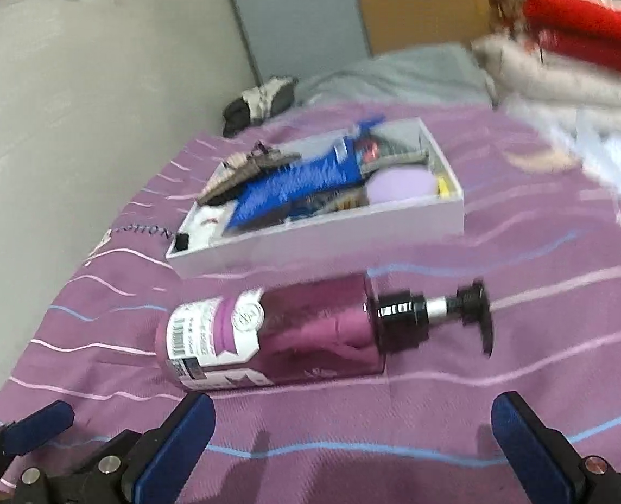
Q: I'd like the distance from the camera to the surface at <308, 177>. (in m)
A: 0.284
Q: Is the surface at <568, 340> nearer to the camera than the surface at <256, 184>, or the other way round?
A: surface at <568, 340>
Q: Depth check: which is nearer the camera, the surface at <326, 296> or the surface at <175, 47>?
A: surface at <326, 296>
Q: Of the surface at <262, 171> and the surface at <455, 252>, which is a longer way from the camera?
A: surface at <262, 171>
